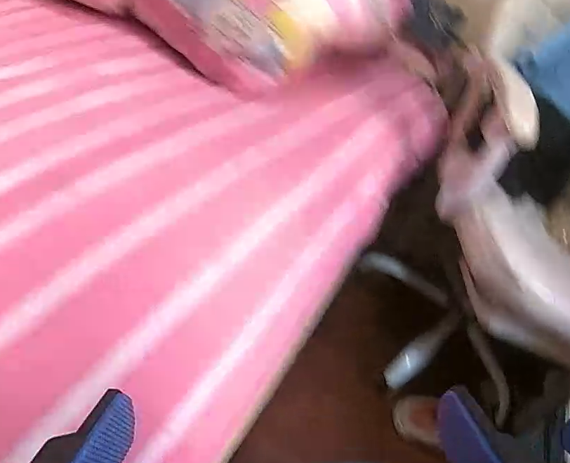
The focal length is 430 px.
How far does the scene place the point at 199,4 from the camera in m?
0.542

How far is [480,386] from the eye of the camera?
1.054 metres

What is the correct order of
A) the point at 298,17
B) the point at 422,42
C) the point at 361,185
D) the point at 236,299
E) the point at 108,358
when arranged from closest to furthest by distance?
the point at 108,358, the point at 236,299, the point at 298,17, the point at 361,185, the point at 422,42

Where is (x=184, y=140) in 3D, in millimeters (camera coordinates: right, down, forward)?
(-108, -99, 454)

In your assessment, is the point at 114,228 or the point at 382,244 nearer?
the point at 114,228

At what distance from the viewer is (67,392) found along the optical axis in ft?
0.741

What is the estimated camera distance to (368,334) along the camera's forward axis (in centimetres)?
105.3

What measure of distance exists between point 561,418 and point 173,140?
100.9 cm

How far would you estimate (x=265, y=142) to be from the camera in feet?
1.695

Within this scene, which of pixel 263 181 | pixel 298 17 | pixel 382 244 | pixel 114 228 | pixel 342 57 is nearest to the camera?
pixel 114 228

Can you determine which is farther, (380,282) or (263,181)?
(380,282)

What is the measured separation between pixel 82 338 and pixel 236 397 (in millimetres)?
140

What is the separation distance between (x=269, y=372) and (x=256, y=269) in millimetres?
96

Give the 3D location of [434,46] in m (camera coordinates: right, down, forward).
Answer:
(0.457, -0.580, 1.199)

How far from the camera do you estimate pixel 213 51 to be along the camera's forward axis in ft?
1.867

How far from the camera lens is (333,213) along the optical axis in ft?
1.725

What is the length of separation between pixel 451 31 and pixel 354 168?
0.984 metres

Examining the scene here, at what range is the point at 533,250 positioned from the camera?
2.236ft

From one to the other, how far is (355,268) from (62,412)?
1059 mm

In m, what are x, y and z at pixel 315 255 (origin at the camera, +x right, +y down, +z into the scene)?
(0.034, 0.026, 0.479)

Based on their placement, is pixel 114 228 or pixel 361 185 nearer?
pixel 114 228

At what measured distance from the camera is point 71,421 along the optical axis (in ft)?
0.712

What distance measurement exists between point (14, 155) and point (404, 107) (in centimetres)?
76.8
